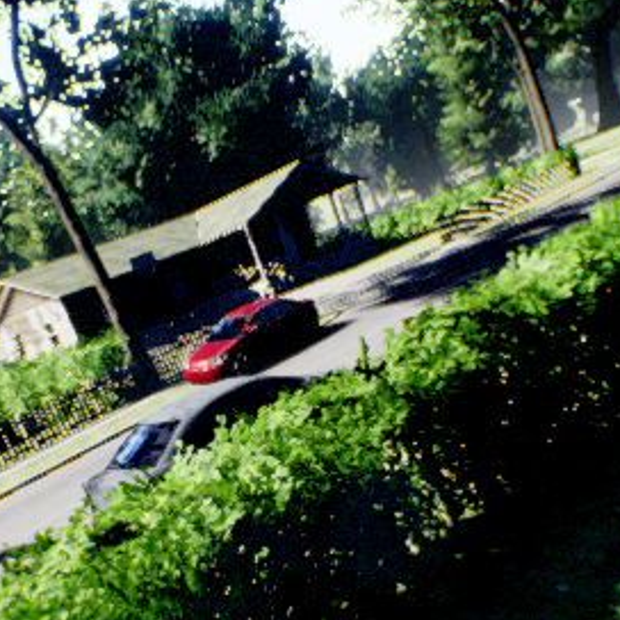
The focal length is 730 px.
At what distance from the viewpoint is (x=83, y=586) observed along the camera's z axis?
3.89 metres

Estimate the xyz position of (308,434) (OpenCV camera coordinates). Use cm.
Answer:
(-2, 92, 518)

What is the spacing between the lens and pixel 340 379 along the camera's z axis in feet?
21.5

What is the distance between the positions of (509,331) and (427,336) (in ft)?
2.75

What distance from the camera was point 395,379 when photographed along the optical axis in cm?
611

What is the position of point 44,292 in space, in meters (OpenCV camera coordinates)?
(-14.45, -0.70, 39.01)

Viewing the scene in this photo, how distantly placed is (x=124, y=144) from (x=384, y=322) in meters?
48.2

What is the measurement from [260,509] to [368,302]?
22340 mm

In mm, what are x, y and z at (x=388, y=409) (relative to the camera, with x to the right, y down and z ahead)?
(599, 822, 5788)

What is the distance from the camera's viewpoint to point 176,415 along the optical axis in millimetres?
9852

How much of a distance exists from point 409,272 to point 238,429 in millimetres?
25227

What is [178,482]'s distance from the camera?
4.72 meters

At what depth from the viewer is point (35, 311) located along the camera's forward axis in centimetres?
4184

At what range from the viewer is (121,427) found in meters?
19.3

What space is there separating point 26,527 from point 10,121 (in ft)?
52.7

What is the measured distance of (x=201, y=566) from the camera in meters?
4.36

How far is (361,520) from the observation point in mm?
5028

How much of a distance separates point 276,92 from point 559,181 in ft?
91.6
